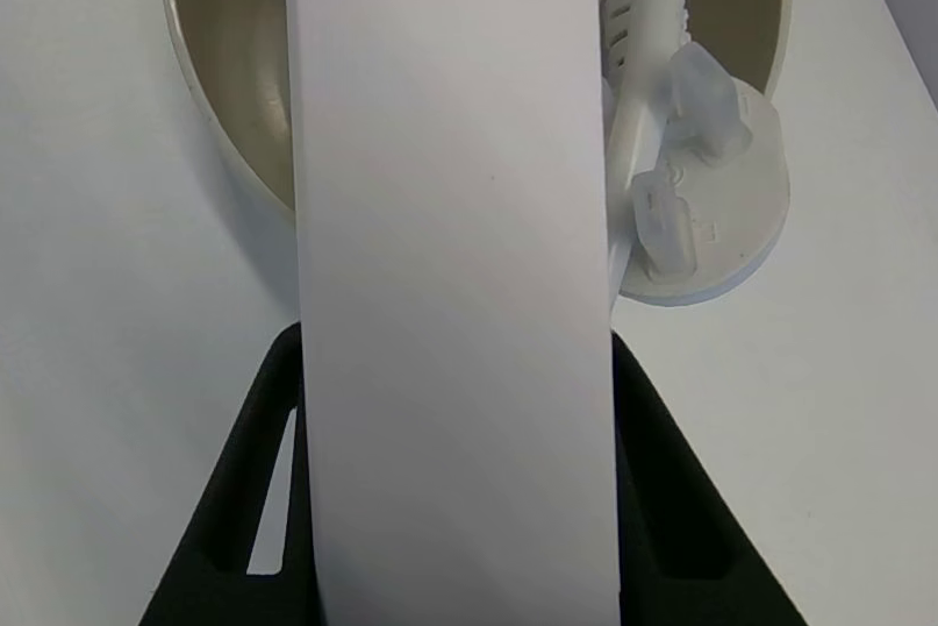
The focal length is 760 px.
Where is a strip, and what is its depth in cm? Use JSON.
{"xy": [453, 333], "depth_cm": 8.0}
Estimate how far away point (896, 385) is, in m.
0.243
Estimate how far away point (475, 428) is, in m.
0.080
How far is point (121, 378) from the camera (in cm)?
18.8
